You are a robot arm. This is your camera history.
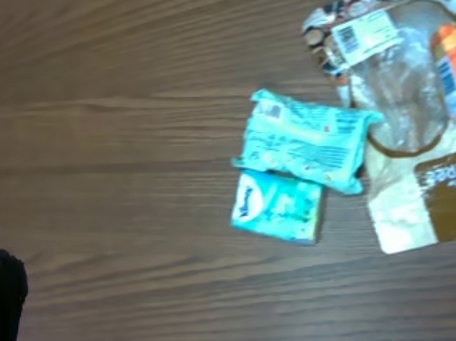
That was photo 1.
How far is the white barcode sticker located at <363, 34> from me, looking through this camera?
approximately 15.6 inches
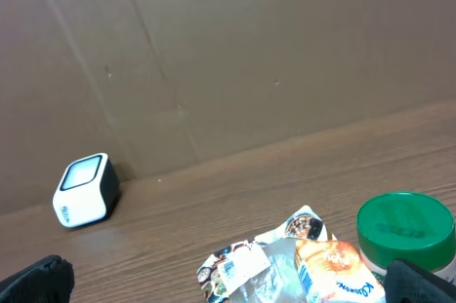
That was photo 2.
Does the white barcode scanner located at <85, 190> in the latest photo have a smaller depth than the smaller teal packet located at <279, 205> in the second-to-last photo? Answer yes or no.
no
